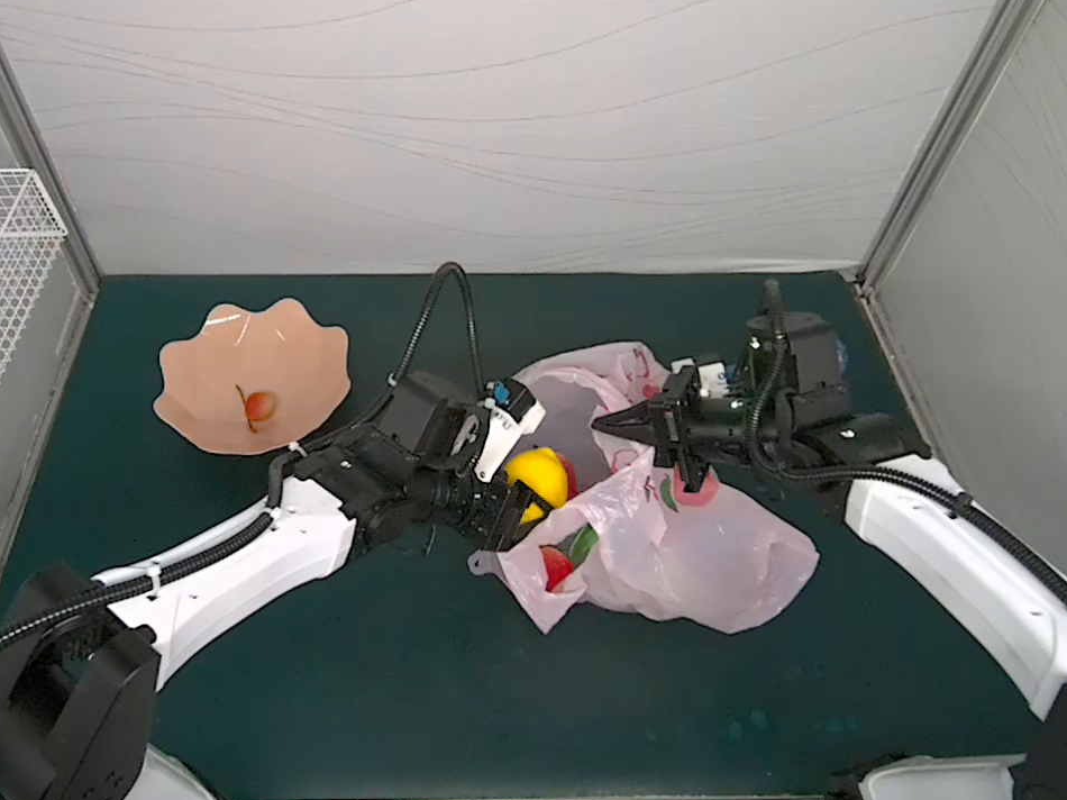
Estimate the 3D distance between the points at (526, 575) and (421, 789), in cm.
23.3
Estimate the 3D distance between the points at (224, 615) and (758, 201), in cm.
97.8
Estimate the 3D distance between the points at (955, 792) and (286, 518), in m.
0.49
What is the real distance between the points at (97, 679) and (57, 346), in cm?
88.1
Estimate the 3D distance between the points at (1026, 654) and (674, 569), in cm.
31.2
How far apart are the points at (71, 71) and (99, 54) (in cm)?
4.3
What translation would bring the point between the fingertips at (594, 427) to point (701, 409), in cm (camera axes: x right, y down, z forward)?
8.1, -2.3, -7.6
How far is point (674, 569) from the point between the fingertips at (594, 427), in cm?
14.9
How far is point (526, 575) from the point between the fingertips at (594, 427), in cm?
15.9
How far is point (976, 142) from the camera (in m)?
1.05
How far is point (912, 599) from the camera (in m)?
0.55
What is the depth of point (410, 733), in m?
0.84
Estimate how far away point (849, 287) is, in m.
1.26
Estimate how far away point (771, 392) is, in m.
0.66
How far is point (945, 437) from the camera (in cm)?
112.5
